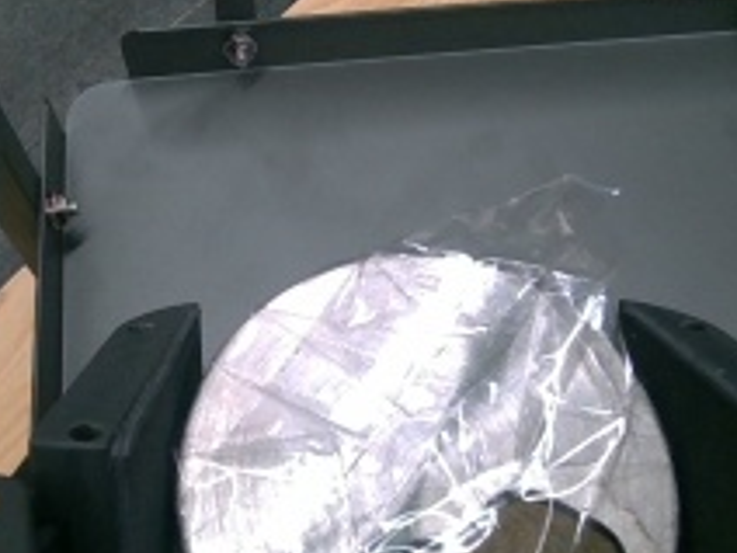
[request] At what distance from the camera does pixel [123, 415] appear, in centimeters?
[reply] Around 7.4 centimeters.
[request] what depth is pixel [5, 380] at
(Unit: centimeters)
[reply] About 38.2 centimeters from the camera.
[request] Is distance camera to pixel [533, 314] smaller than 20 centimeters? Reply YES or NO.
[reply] YES
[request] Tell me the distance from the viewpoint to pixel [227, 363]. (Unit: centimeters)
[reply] The camera is 8.9 centimeters from pixel [227, 363].
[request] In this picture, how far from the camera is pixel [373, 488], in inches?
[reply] Somewhere near 3.1 inches.
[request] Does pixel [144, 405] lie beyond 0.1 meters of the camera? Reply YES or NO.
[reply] NO
